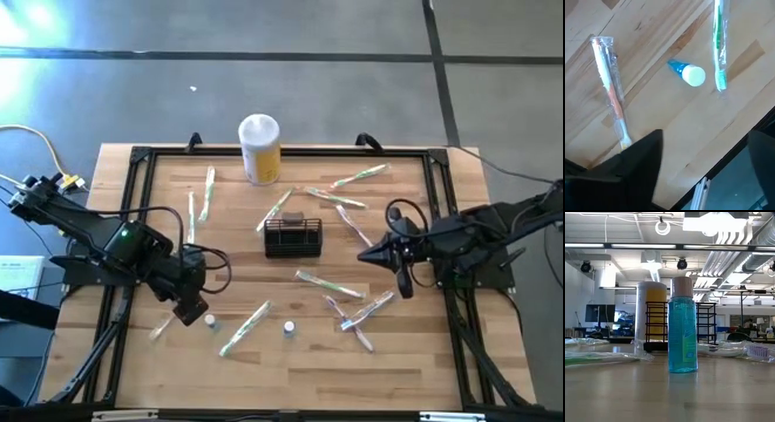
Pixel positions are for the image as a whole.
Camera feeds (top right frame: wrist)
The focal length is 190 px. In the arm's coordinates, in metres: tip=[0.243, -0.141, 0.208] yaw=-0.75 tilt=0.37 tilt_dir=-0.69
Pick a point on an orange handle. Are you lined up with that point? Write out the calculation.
Orange handle: pixel (611, 90)
Spot straight below the gripper: (646, 80)
Offset right in the image ≈ -0.051 m
Offset up in the image ≈ -0.012 m
Image right, in the arm's axes = (cos(yaw), sin(yaw)) = (cos(-0.75), sin(-0.75)) = (0.732, -0.682)
Image up, in the arm's axes = (-sin(yaw), cos(yaw)) = (0.682, 0.732)
Move = offset right · image right + offset up · image up = -0.051 · (0.732, -0.682) + (-0.012) · (0.682, 0.732) = (-0.046, 0.026) m
Goal = tip + move = (0.243, -0.141) + (-0.046, 0.026) = (0.197, -0.115) m
Length of the move = √((-0.046)² + 0.026²) = 0.053 m
Lined up (within 0.02 m)? 0.053 ≥ 0.02, so no
